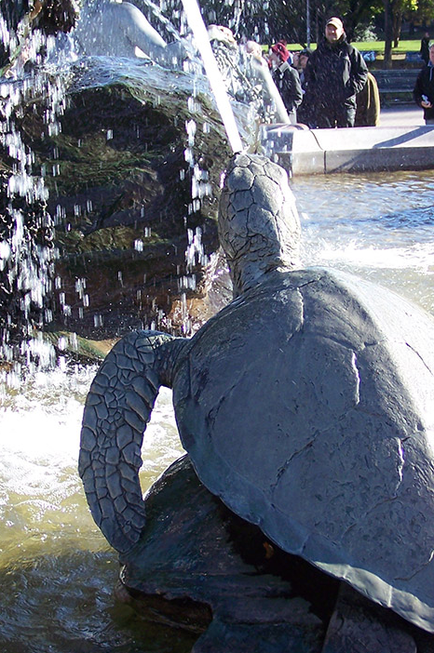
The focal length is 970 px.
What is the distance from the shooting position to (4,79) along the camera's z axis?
17.8 feet

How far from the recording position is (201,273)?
5831mm

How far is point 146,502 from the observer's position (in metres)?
3.02

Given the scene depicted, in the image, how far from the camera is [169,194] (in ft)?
18.7

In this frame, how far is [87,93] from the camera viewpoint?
562cm

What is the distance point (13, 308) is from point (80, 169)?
0.89 meters

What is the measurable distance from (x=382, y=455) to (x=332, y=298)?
0.45 metres

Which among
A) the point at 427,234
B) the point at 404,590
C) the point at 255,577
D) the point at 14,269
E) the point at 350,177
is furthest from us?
the point at 350,177

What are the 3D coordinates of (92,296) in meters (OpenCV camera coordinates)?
(-0.73, -0.18, 5.72)

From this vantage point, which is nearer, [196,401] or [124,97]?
[196,401]

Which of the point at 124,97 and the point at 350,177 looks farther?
the point at 350,177

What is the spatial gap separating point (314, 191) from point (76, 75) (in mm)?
6033

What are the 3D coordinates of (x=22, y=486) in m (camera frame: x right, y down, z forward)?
(-0.78, 0.64, 3.91)

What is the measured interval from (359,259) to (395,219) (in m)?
1.94

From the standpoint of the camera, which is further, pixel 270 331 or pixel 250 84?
pixel 250 84

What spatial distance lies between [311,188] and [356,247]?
11.2 feet

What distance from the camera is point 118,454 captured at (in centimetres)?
281

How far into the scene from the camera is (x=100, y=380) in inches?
112

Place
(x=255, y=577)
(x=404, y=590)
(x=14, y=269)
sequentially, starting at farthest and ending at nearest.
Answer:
(x=14, y=269)
(x=255, y=577)
(x=404, y=590)

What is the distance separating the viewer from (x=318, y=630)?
2467 millimetres

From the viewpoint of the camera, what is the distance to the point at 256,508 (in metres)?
2.35

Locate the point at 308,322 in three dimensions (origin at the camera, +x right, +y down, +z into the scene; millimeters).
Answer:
(233, -11, 2488)

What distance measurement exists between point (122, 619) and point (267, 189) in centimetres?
139
